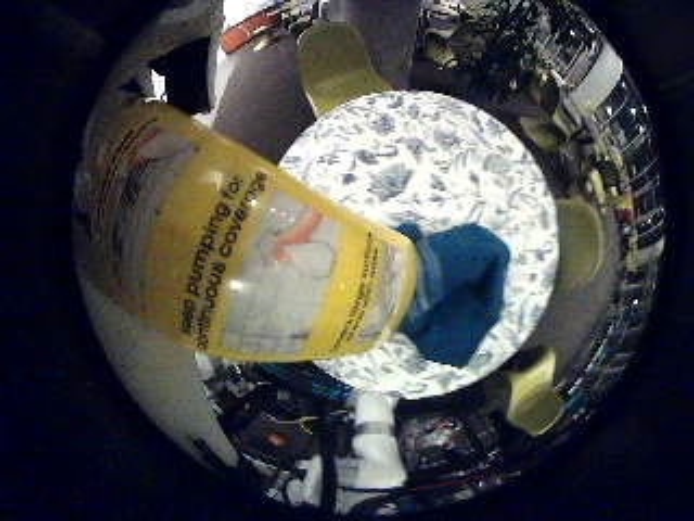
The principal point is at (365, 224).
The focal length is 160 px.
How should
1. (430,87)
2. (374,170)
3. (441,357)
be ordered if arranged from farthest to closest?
(430,87)
(374,170)
(441,357)

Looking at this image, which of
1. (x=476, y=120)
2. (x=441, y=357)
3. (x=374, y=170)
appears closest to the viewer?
(x=441, y=357)

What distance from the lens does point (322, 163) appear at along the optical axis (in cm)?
40.4

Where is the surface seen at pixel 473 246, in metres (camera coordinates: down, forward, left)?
(0.052, 0.251, -0.182)

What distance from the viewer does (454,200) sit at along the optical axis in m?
0.387

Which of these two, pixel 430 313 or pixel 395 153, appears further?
pixel 395 153

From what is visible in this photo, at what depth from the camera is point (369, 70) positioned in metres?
0.960

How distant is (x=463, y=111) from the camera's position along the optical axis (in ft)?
1.524

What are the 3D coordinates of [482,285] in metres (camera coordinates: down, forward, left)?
(0.126, 0.247, -0.208)

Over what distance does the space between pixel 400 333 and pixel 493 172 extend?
50.3 centimetres

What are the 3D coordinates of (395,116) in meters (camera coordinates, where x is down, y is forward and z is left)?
(-0.304, 0.446, -0.082)

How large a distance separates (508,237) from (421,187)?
0.283 metres

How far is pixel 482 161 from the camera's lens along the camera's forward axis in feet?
1.359

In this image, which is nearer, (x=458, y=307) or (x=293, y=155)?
(x=458, y=307)

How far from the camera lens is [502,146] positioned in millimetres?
426

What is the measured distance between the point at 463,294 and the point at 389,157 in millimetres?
355

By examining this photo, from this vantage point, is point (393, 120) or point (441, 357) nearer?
point (441, 357)

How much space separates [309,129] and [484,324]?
652 mm

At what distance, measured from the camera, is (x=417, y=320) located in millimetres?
277

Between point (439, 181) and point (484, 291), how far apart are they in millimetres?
279

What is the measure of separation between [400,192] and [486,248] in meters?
0.226

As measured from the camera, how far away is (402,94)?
47.4cm

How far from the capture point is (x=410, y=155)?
16.30 inches
